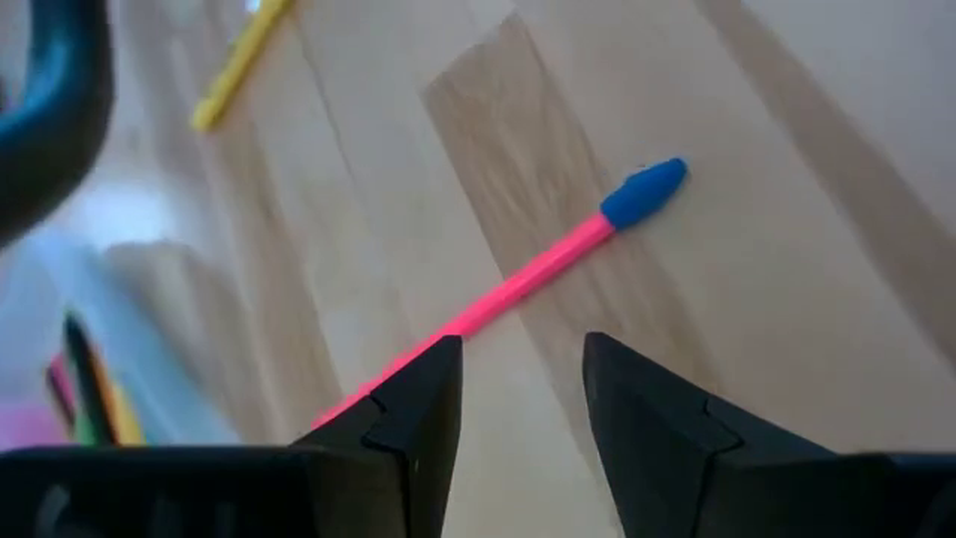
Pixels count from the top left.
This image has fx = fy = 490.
> With sorted(objs, key=lambda o: -o.x), would the blue cap located at x=652, y=186 appear before or after a detection at the image's centre column?
Before.
> Sliding the camera sideways to centre the blue cap located at x=652, y=186, which way should it move, left or right?
Right.
